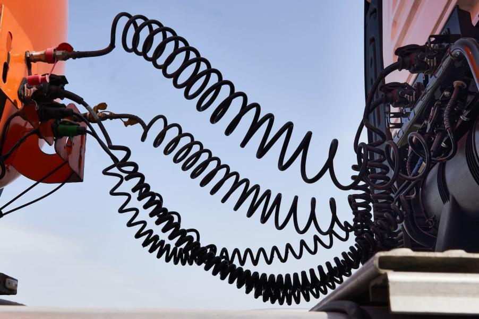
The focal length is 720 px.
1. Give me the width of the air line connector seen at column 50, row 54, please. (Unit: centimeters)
about 4.4cm
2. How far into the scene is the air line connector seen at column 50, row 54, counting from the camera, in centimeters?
about 202.8cm
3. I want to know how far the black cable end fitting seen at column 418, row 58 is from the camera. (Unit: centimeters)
about 193.8cm
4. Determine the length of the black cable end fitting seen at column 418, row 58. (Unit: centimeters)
about 12.3cm
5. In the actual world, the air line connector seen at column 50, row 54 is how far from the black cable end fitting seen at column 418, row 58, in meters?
about 1.019m
